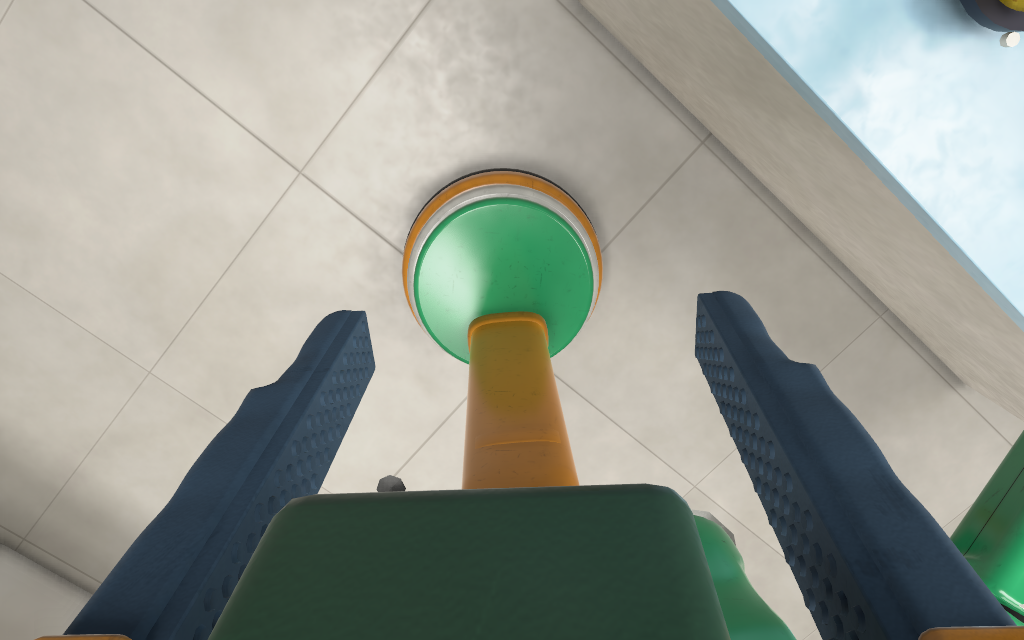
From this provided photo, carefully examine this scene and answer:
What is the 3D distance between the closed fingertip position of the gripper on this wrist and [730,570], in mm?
261

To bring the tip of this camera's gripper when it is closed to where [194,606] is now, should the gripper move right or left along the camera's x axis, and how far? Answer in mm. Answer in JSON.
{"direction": "left", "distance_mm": 45}

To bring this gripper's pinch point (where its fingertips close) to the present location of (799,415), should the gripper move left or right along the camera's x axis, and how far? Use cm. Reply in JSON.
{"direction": "right", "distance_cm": 4.2}

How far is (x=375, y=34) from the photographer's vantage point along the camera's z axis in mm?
1326

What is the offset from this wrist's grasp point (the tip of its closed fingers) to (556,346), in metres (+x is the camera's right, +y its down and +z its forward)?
(0.084, 0.050, 1.177)

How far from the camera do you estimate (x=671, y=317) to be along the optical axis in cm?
154.7

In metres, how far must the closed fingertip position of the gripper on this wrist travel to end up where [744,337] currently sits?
0.053

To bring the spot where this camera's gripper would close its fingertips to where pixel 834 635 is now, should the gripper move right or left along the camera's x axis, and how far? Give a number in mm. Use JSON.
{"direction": "right", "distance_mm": 36}

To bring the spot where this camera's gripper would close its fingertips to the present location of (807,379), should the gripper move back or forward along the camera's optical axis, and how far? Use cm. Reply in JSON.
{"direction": "back", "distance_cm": 4.7}

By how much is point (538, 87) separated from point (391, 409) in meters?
0.802

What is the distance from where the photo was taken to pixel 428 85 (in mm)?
1361

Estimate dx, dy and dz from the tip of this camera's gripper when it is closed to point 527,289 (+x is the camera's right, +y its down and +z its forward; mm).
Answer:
(25, -62, 1135)

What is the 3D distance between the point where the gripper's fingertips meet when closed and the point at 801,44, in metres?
0.587

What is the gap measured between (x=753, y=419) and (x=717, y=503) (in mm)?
1737

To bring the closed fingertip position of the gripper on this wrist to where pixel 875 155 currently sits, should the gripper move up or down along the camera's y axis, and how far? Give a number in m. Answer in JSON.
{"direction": "up", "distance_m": 0.165}

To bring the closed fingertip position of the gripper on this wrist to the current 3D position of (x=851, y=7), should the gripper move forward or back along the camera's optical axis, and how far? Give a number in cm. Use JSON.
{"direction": "forward", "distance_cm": 44.7}

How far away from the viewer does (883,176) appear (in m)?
0.690

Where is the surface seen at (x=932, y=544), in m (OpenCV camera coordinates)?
(0.052, 0.028, 0.083)

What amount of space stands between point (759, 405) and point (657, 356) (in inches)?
58.84

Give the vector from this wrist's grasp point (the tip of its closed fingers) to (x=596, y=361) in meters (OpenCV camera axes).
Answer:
(0.194, 0.094, 1.410)
